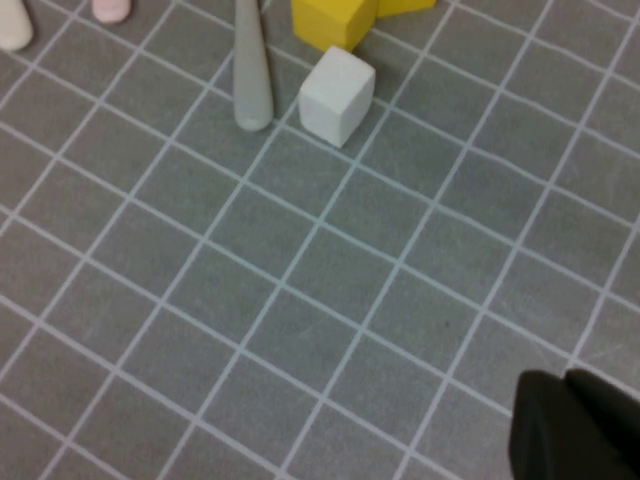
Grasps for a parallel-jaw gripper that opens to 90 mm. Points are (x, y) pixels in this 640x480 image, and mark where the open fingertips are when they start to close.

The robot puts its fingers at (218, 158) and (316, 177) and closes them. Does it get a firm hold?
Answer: No

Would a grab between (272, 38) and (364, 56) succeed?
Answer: No

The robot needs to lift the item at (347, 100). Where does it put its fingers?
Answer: [[297, 85], [377, 130]]

